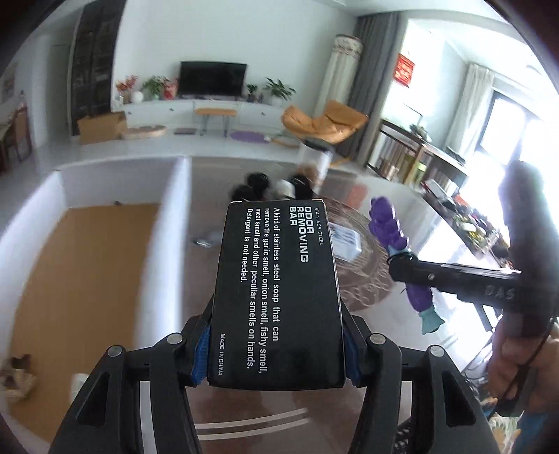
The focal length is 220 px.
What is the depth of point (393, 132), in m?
1.98
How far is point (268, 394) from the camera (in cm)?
19.8
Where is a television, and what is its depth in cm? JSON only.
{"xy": [201, 78], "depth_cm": 203.3}
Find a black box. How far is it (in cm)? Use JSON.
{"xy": [276, 316], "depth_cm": 9.2}
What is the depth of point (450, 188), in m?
2.21
